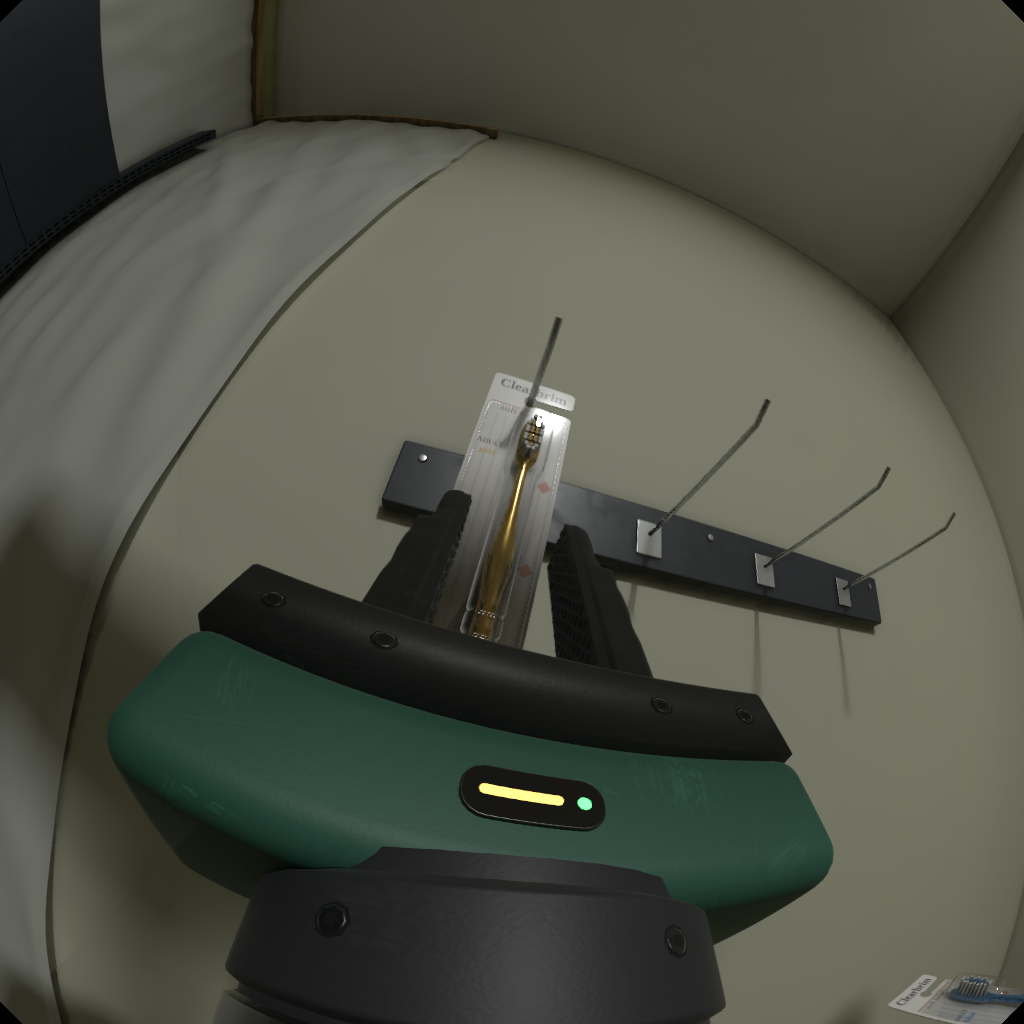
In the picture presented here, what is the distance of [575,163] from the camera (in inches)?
37.56

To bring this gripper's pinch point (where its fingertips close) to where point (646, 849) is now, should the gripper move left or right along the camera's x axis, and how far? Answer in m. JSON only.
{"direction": "right", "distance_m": 0.017}

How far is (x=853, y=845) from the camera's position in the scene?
24.0 cm

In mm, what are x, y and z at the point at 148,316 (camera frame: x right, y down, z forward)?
(-445, -239, 349)

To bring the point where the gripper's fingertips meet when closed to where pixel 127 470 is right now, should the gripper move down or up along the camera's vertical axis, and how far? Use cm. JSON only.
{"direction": "up", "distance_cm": 4.5}

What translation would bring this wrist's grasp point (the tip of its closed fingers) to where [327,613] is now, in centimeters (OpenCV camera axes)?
(-3.1, 0.8, -11.9)

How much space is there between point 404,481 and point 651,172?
1.475 meters

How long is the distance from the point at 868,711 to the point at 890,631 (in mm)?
126

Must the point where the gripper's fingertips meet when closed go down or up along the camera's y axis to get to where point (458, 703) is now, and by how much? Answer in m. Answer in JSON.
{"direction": "down", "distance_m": 0.019}

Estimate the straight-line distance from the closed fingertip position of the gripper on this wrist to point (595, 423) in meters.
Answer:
0.261

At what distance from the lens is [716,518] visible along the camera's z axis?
39.0 centimetres

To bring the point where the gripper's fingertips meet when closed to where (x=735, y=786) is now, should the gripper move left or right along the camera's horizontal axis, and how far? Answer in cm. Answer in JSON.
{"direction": "right", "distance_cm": 3.6}

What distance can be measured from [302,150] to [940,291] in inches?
86.69

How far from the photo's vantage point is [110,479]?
25.8 cm

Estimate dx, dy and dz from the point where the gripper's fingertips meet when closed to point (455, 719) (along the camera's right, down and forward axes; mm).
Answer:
(-8, 21, -128)

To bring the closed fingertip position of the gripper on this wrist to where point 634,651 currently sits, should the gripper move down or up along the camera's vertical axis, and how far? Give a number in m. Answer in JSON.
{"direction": "down", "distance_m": 0.027}

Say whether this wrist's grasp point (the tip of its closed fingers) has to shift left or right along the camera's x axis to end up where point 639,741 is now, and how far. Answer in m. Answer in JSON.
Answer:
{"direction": "right", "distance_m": 0.021}

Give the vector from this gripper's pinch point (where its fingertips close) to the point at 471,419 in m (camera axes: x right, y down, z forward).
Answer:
(-0.036, -0.094, 0.196)

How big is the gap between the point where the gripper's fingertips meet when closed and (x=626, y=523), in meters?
0.186

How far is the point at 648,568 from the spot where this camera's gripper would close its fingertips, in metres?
0.186
